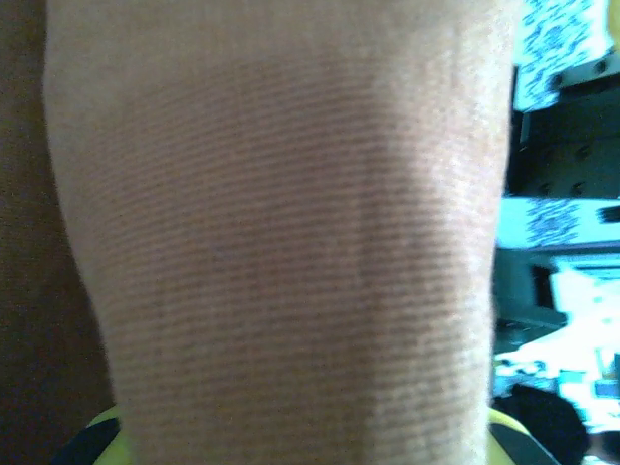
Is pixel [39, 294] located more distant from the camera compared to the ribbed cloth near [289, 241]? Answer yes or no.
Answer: yes
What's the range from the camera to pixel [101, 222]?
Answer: 6.1 centimeters
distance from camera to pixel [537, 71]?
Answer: 50.6 centimeters
